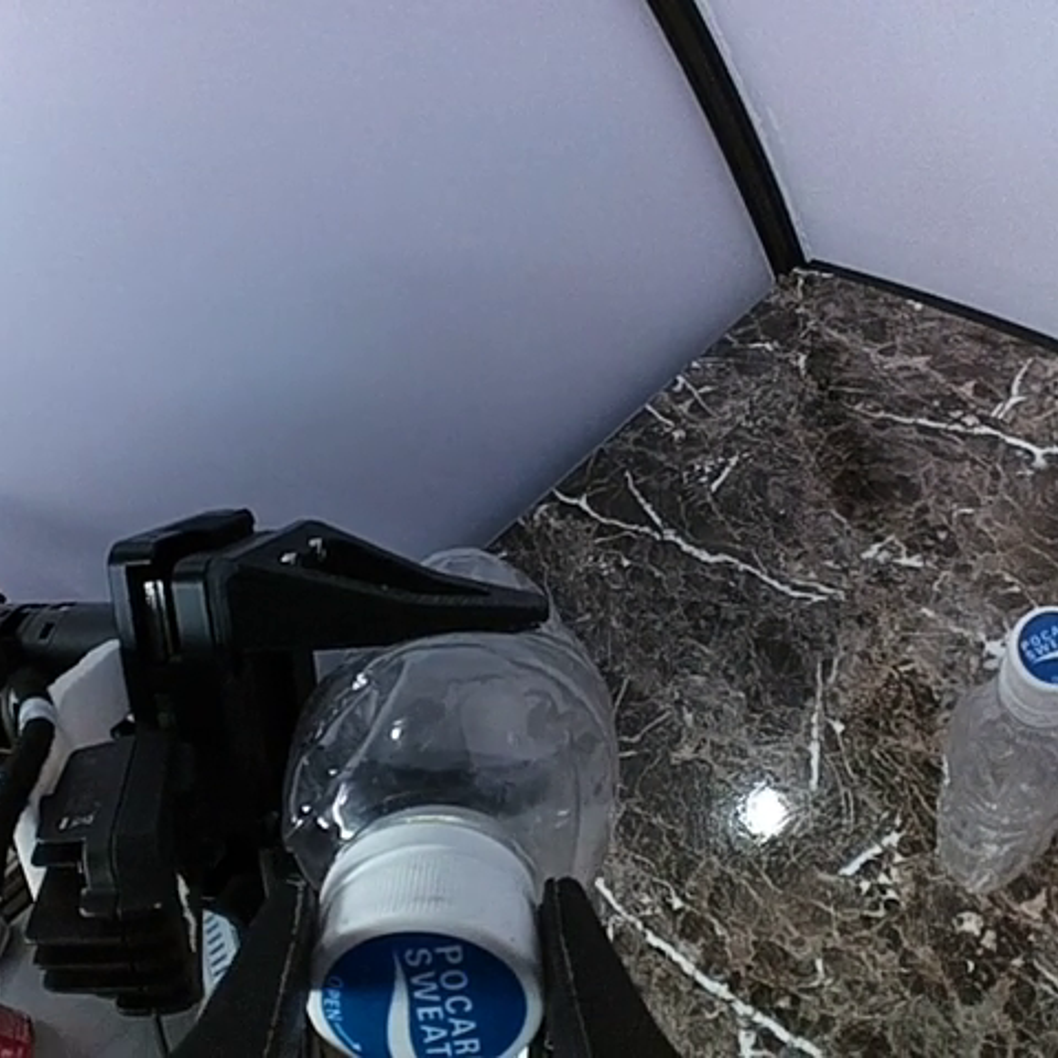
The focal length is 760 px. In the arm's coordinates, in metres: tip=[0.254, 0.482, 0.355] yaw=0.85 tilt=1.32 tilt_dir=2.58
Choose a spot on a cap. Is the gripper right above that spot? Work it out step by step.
Cap: at (428, 942)
Going straight down, the gripper lands at: (793, 1054)
Offset right in the picture: about 0.008 m, after correcting for the viewing angle (in raw pixels, the point is left of the landing spot)
Offset up in the picture: about -0.009 m, after correcting for the viewing angle (in raw pixels, the point is above the landing spot)
Picture right, in the arm's axes = (cos(yaw), sin(yaw)) = (cos(0.85), sin(0.85)) = (0.660, 0.751)
Picture up, in the arm's axes = (-sin(yaw), cos(yaw)) = (-0.751, 0.660)
Move = offset right * picture right + offset up * picture up = 0.008 * (0.660, 0.751) + (-0.009) * (-0.751, 0.660) = (0.012, 0.000) m
Goal = tip + move = (0.254, 0.482) + (0.012, 0.000) = (0.266, 0.482) m
Length of the move = sqrt(0.012^2 + 0.000^2) = 0.012 m
Lined up (within 0.02 m)? 0.012 < 0.02, so yes
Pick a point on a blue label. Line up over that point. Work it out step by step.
Blue label: at (408, 992)
Going straight down, the gripper lands at: (793, 1054)
Offset right in the picture: about 0.003 m
Offset up in the picture: about -0.014 m, after correcting for the viewing angle (in raw pixels, the point is above the landing spot)
Picture right, in the arm's axes = (cos(yaw), sin(yaw)) = (cos(0.85), sin(0.85)) = (0.660, 0.751)
Picture up, in the arm's axes = (-sin(yaw), cos(yaw)) = (-0.751, 0.660)
Move = offset right * picture right + offset up * picture up = 0.003 * (0.660, 0.751) + (-0.014) * (-0.751, 0.660) = (0.012, -0.007) m
Goal = tip + move = (0.254, 0.482) + (0.012, -0.007) = (0.266, 0.475) m
Length of the move = sqrt(0.012^2 + (-0.007)^2) = 0.014 m
Already lined up (within 0.02 m)? 0.014 < 0.02, so yes
